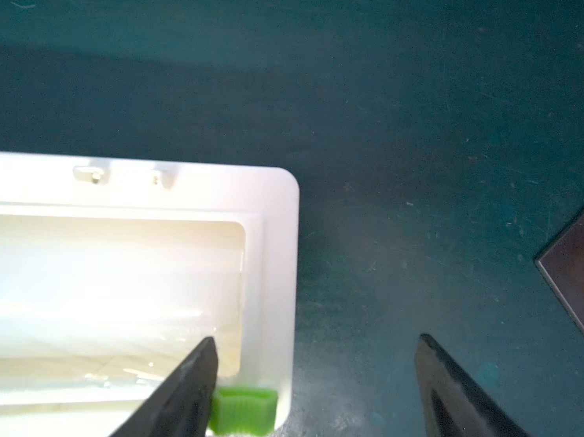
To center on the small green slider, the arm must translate left.
